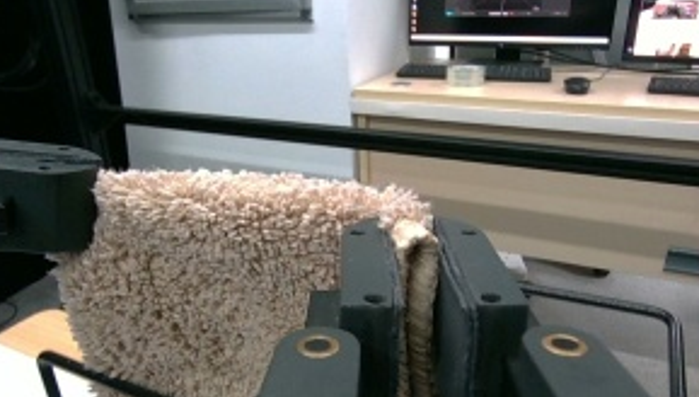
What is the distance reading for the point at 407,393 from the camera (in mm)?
91

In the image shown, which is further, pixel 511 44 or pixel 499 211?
pixel 511 44

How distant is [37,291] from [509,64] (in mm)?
1843

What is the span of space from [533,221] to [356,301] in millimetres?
1374

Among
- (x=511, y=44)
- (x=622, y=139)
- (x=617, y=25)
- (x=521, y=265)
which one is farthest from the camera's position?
(x=521, y=265)

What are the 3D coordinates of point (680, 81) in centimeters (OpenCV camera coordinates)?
(81.6, -28.9, 128.4)

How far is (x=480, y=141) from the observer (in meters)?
1.015

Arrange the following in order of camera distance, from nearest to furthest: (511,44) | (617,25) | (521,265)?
1. (617,25)
2. (511,44)
3. (521,265)

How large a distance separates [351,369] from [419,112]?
4.285 ft

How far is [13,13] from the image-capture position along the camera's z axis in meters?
1.445

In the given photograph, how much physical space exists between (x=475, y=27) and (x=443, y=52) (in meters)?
0.145

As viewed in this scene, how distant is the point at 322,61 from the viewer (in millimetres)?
1430

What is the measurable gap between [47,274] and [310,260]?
7.380ft

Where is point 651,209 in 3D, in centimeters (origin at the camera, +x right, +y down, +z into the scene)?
(70.9, 2.6, 121.0)

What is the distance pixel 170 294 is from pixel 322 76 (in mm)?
1345

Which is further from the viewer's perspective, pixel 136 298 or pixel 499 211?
pixel 499 211

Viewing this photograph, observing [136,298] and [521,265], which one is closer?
[136,298]

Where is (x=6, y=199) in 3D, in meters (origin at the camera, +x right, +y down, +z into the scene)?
(-0.088, 0.000, 0.136)

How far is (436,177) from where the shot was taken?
1444mm

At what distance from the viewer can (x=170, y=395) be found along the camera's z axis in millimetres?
165

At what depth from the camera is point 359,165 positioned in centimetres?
151.1

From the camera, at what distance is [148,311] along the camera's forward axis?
0.502ft

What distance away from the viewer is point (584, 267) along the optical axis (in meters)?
1.934
